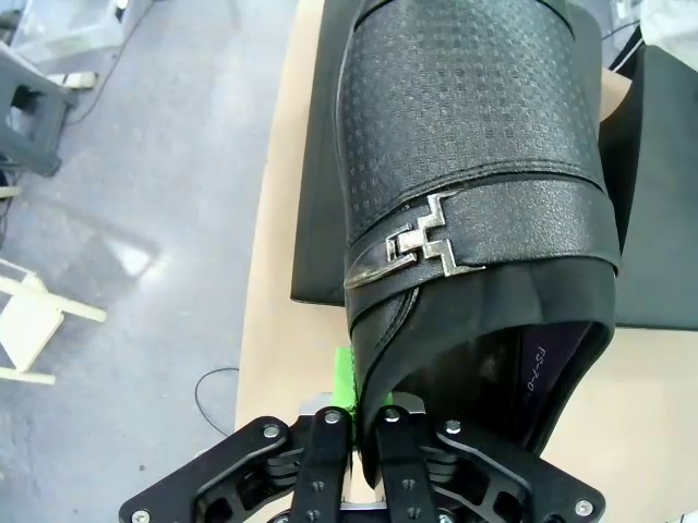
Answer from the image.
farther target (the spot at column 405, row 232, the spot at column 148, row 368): spot at column 148, row 368
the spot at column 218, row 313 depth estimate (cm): 116.9
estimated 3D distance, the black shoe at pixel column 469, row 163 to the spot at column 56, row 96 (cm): 156.9
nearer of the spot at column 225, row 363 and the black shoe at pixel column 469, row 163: black shoe at pixel column 469, row 163
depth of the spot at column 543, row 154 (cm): 9.2
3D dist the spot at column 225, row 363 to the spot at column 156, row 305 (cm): 29.1
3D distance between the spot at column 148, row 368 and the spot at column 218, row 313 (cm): 32.2
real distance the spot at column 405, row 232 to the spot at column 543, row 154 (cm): 4.3
